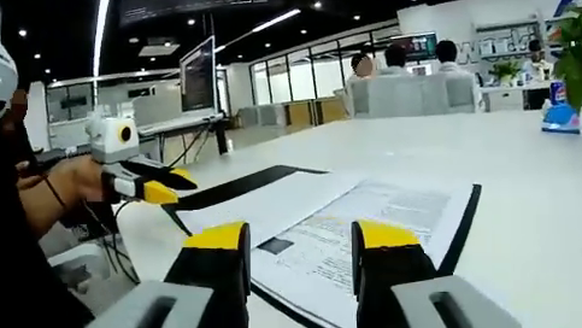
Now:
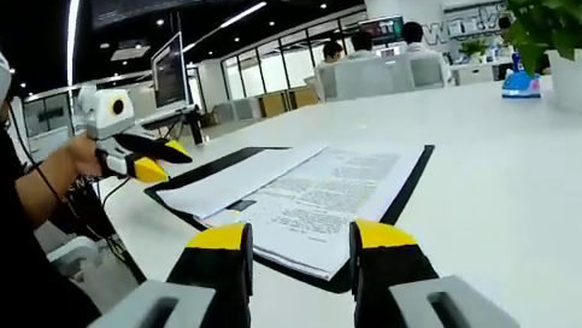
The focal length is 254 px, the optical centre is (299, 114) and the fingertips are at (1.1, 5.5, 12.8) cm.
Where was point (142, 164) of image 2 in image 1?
[152, 186]
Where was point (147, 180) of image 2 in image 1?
[156, 201]
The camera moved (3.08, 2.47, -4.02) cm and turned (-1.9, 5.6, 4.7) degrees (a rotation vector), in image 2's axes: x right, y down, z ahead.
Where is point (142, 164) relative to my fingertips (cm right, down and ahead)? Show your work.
Match in image 1: (152, 186)
Lens distortion: too large to triangulate
Depth by eye ≈ 26.8 cm
Right of the camera ≈ -19.6 cm
Down from the camera ≈ 6.2 cm
From the fingertips = (right, down, depth) - fingertips = (-19.6, 6.2, 26.8) - (1.1, 5.5, 12.8) = (-20.7, 0.7, 14.0) cm
Would closing now pinch that exact spot? no
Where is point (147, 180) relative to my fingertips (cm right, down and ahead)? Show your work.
Match in image 1: (156, 201)
Lens distortion: too large to triangulate
Depth by eye ≈ 27.0 cm
Right of the camera ≈ -19.2 cm
Down from the camera ≈ 8.3 cm
From the fingertips = (right, down, depth) - fingertips = (-19.2, 8.3, 27.0) - (1.1, 5.5, 12.8) = (-20.3, 2.8, 14.2) cm
Would closing now pinch that exact spot? no
